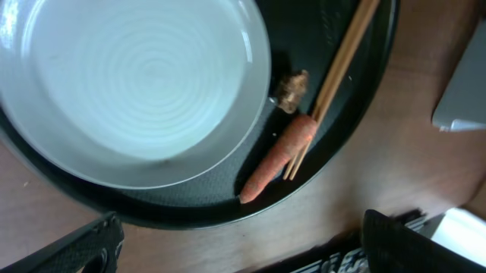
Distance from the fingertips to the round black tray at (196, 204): 19.3 centimetres.
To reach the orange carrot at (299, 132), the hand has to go right.
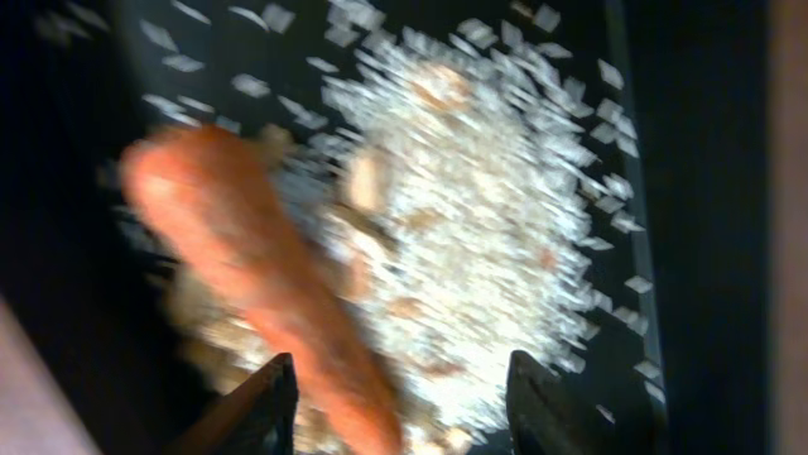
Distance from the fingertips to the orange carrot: 6.3 centimetres.
